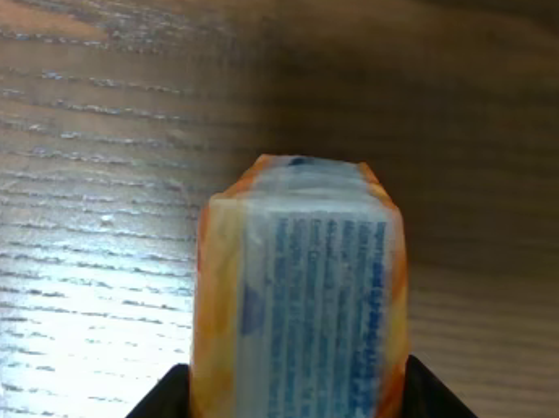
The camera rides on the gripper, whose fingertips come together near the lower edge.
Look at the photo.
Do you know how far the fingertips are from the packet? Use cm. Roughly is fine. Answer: 3
